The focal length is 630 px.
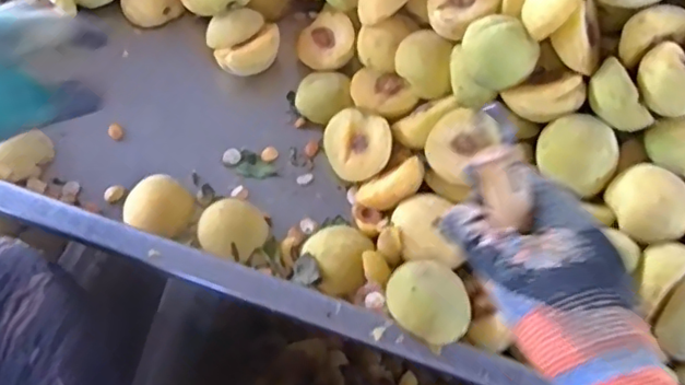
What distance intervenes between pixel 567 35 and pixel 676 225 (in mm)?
157

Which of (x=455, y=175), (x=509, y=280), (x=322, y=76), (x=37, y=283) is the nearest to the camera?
(x=509, y=280)

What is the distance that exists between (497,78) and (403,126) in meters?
0.090

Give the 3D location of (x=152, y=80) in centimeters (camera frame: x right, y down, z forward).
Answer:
(-18.4, -10.9, 59.5)

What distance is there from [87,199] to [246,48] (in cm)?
19.2

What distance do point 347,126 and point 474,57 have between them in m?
0.122

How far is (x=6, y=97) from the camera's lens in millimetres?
349

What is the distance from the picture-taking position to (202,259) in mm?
475

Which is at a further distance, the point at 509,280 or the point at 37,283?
the point at 37,283

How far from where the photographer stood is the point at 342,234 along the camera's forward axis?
51.1 cm

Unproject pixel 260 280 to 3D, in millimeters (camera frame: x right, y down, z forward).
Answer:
(-60, 61, 470)

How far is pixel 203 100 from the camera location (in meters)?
0.594

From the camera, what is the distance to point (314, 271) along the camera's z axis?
1.622ft

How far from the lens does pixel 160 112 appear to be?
0.582m

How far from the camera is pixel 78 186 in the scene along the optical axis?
54.5 cm

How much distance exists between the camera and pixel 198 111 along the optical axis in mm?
587

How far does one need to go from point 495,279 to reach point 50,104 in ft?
0.905

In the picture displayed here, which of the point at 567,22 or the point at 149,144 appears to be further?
the point at 149,144

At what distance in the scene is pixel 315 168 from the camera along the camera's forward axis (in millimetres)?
564

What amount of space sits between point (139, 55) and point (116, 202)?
157mm

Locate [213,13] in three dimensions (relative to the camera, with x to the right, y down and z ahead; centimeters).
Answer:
(-12.3, -17.1, 58.0)

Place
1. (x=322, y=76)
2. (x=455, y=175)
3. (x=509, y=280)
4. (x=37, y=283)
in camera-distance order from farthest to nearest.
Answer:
(x=322, y=76)
(x=455, y=175)
(x=37, y=283)
(x=509, y=280)

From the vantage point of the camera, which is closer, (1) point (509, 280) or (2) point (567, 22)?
(1) point (509, 280)
